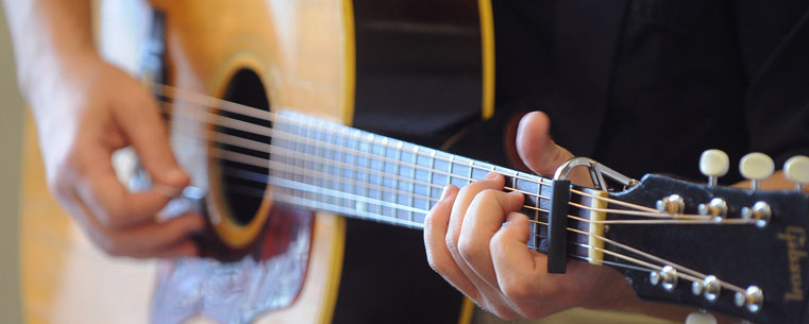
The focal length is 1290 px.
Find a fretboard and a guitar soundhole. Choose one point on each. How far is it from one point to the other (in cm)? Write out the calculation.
Fretboard: pixel (375, 173), depth: about 74.0 cm
Guitar soundhole: pixel (240, 152), depth: about 88.6 cm
Gap across the image: about 9.7 cm
Depth gap = 88.6 - 74.0 = 14.6 cm
Straight-line distance = sqrt(gap across the image^2 + depth gap^2) = sqrt(9.7^2 + 14.6^2) = 17.5 cm
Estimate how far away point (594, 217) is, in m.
0.59
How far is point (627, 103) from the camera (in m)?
0.78
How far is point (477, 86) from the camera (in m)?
0.77
